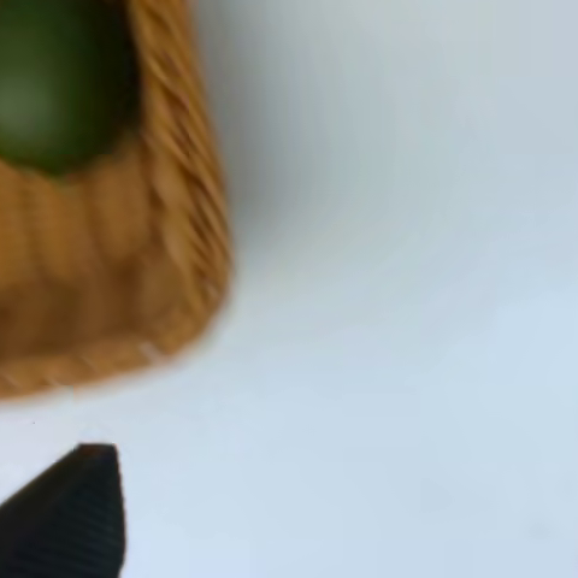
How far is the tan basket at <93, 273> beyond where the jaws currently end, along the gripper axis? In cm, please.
16.4cm
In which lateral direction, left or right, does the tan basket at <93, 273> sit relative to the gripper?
Left
